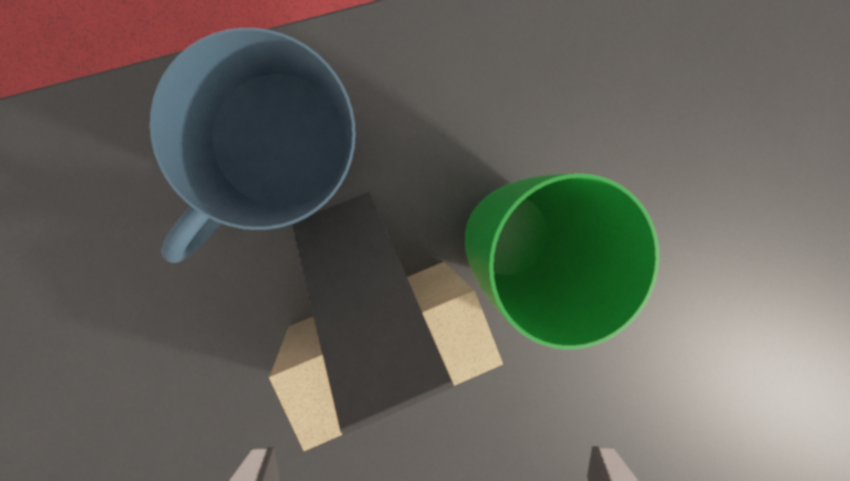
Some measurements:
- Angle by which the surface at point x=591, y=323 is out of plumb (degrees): 2
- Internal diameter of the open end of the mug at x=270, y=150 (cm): 8.5
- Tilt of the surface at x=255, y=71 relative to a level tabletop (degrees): 86
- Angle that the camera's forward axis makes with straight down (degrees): 11
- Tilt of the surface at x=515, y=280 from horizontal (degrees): 76
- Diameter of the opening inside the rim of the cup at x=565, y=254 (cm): 7.9
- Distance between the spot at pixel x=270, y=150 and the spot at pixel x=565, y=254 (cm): 19.4
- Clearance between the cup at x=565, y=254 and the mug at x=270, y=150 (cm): 7.1
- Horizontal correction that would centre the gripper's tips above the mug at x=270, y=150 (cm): 11.4
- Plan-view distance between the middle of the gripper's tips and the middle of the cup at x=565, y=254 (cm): 9.0
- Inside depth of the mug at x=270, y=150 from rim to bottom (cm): 9.0
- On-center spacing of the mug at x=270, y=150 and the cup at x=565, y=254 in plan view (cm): 15.6
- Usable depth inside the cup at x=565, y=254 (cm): 10.9
